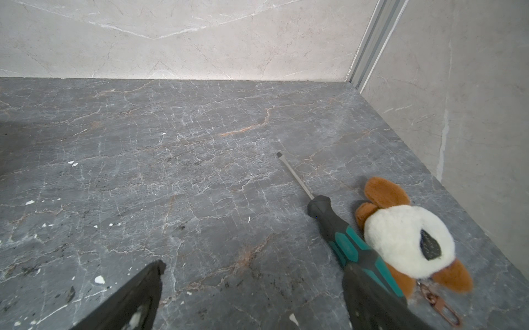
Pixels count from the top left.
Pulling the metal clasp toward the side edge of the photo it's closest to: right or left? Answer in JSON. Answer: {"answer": "right"}
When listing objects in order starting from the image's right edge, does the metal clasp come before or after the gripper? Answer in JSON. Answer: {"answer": "before"}
